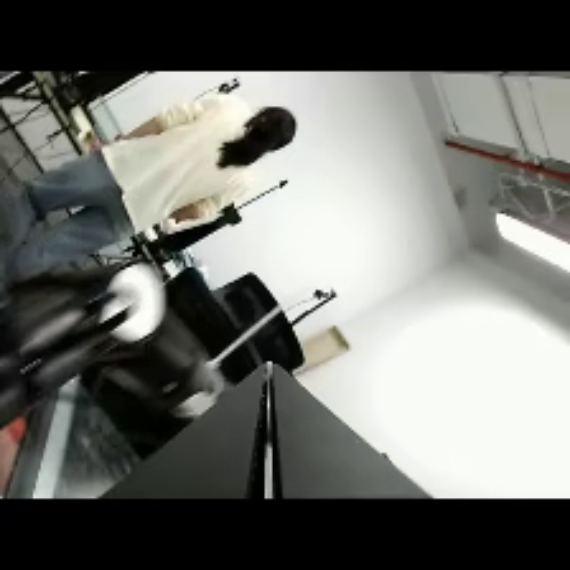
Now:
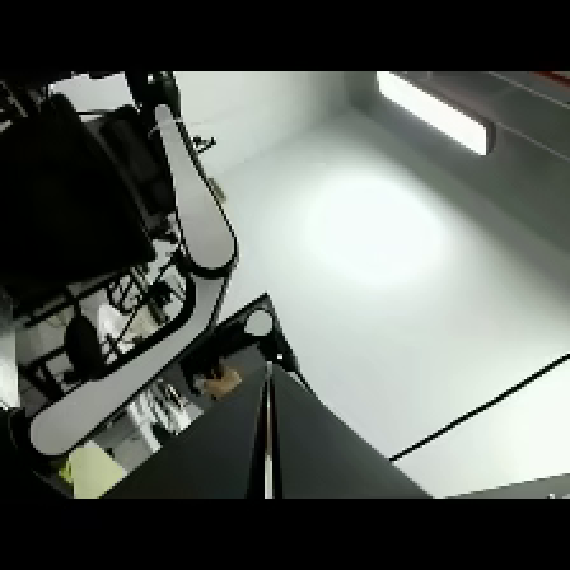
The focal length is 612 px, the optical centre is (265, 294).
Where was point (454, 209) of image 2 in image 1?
out of view
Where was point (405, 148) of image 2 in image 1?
[532, 288]
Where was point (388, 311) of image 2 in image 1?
[529, 462]
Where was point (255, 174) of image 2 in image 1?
[378, 320]
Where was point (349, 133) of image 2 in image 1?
[471, 276]
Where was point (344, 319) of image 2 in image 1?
[480, 470]
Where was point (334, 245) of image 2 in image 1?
[463, 390]
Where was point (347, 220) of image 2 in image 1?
[475, 363]
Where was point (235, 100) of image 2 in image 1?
[354, 252]
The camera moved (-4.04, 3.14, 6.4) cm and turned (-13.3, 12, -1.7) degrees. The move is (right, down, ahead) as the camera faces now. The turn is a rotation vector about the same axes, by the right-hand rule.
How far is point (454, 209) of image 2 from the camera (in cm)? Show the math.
Same point in image 1: out of view, so can't triangulate
Depth by eye ~ 397.9 cm
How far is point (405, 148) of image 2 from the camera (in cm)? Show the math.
Same point in image 1: (532, 288)
Lens distortion: small
With the camera's turn undone = (532, 288) rotated by (13.3, -12, 1.7) degrees = (397, 154)
Parallax in x = 397 - 405 = -8 px, too small to triangulate
Depth by eye ~ 444.6 cm
